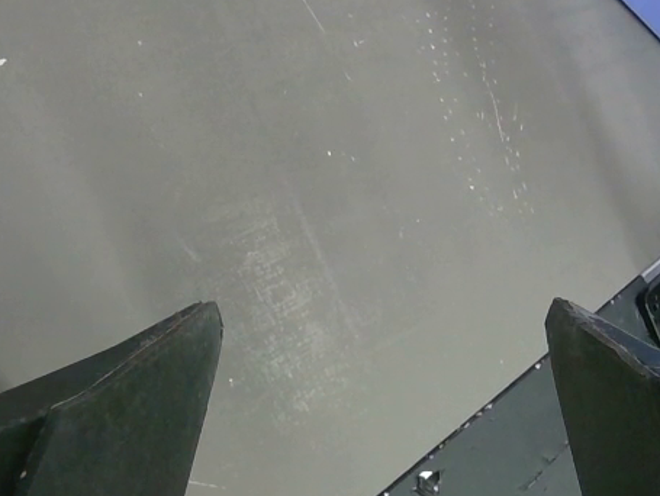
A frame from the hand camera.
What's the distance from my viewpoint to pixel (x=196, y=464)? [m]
0.284
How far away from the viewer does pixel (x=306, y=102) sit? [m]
0.339
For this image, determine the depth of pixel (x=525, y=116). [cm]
42.6
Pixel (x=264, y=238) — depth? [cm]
31.5
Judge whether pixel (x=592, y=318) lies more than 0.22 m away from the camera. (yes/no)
no
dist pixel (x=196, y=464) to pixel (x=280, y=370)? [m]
0.062
